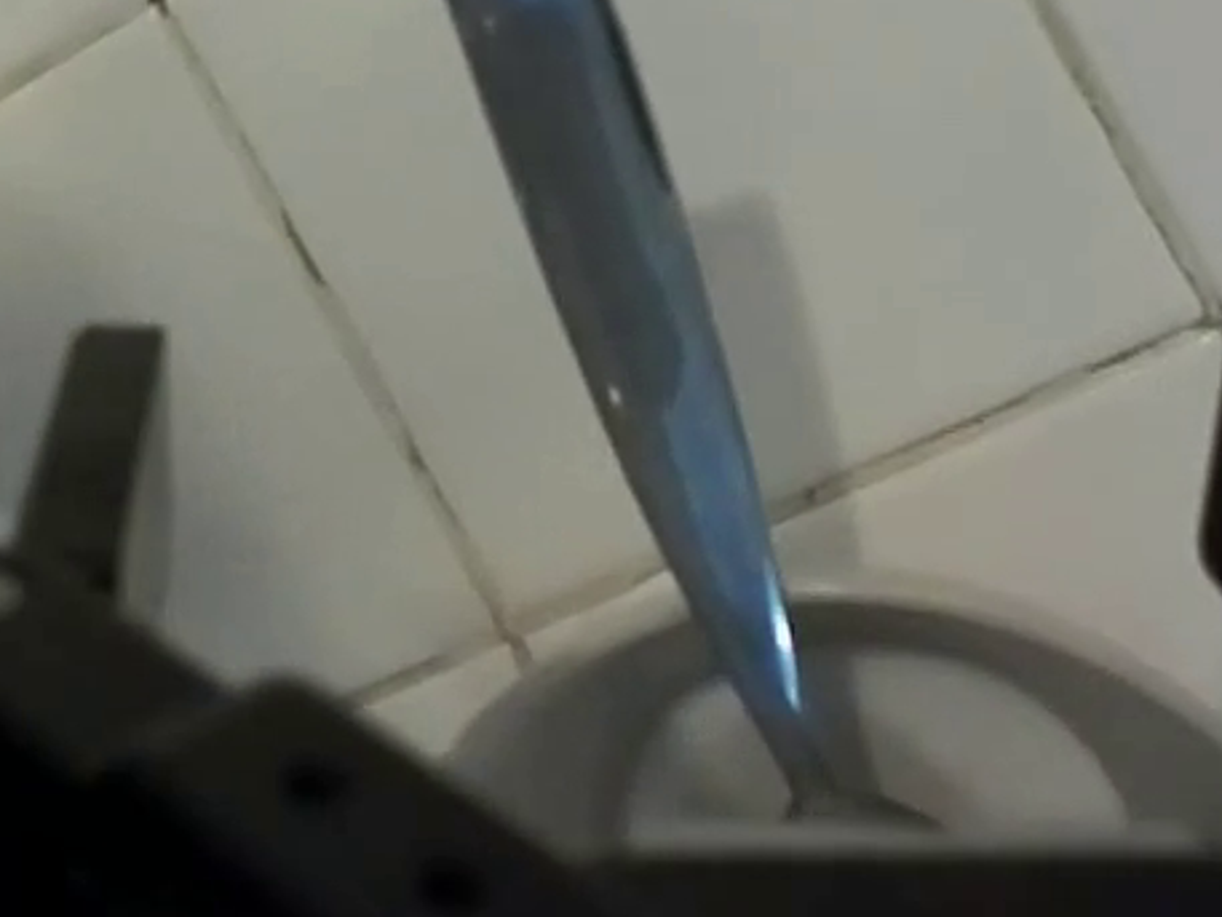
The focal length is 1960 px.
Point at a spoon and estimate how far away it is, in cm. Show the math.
Pixel: (581, 185)
Edges: (582, 378), (718, 328)
Apparent size = √((718 − 582)² + (378 − 328)²) = 145 px
Real size ≈ 1.5 cm
Depth = focal length × real size / apparent size = 1960 × 1.5 / 145 = 20.3 cm
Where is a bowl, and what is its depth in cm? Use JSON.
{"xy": [549, 723], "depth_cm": 30.1}
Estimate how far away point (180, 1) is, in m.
0.299
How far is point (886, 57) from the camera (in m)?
0.271
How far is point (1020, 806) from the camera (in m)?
0.284
